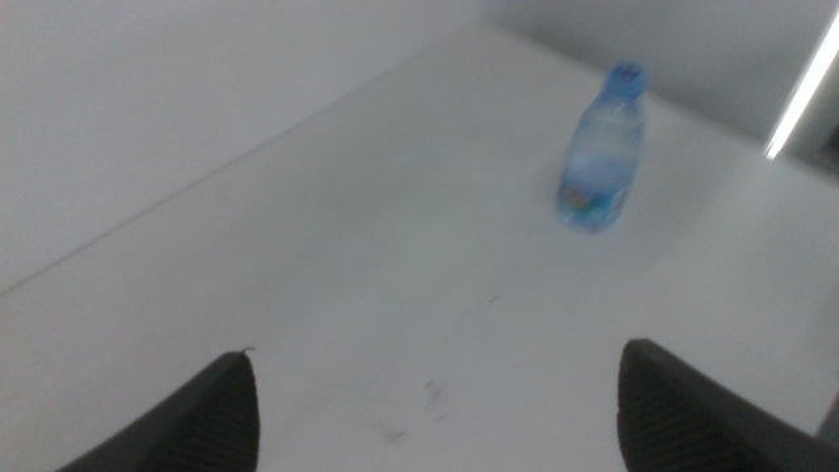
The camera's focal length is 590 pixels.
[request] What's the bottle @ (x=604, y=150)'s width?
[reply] Approx. 5.8cm
